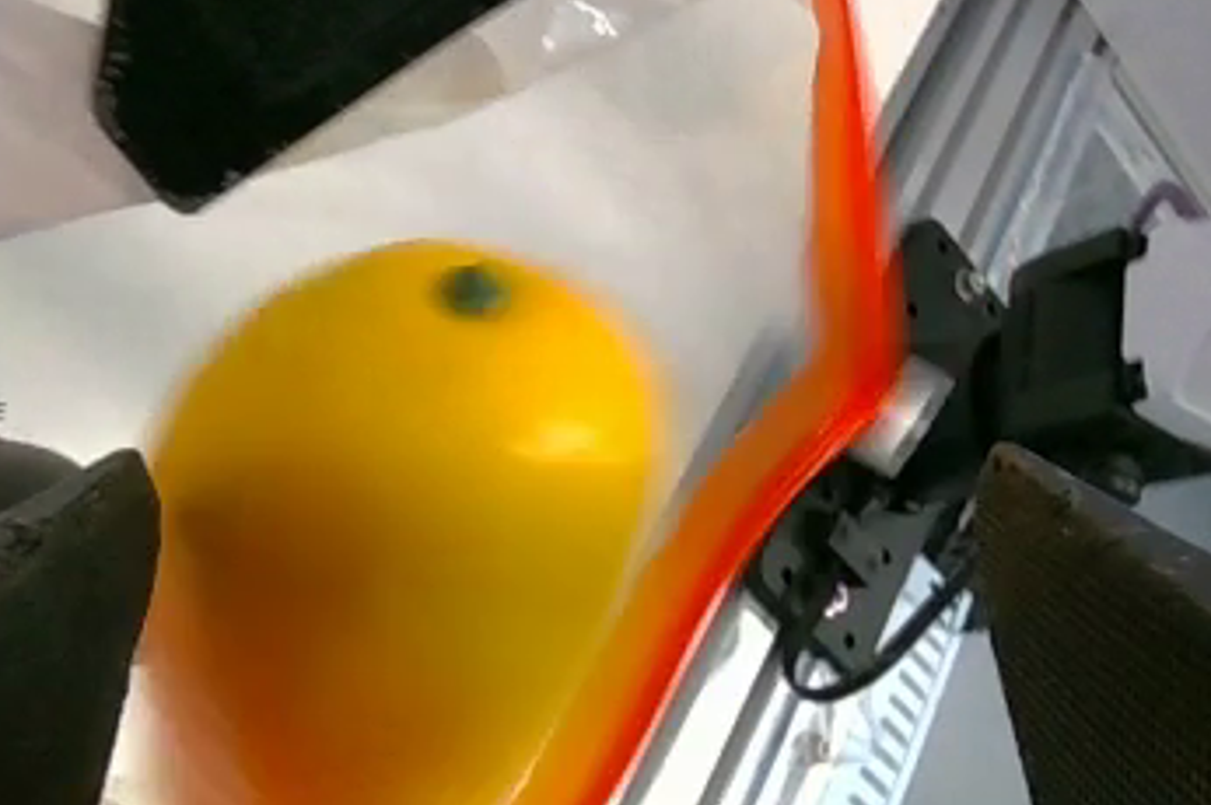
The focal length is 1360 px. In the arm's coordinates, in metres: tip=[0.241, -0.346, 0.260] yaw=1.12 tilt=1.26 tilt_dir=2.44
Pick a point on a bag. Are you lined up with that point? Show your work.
Bag: pixel (624, 134)
Spot straight below the gripper: (559, 457)
Error right in the picture ≈ 0.218 m
Error up in the picture ≈ 0.181 m
Picture right, in the arm's axes = (cos(yaw), sin(yaw)) = (cos(1.12), sin(1.12)) = (0.436, 0.900)
Picture up, in the arm's axes = (-sin(yaw), cos(yaw)) = (-0.900, 0.436)
Move = error right * picture right + error up * picture up = 0.218 * (0.436, 0.900) + 0.181 * (-0.900, 0.436) = (-0.068, 0.275) m
Target = tip + move = (0.241, -0.346) + (-0.068, 0.275) = (0.173, -0.071) m
Length of the move = sqrt((-0.068)^2 + 0.275^2) = 0.283 m
Lined up (within 0.02 m)? 0.283 >= 0.02, so no
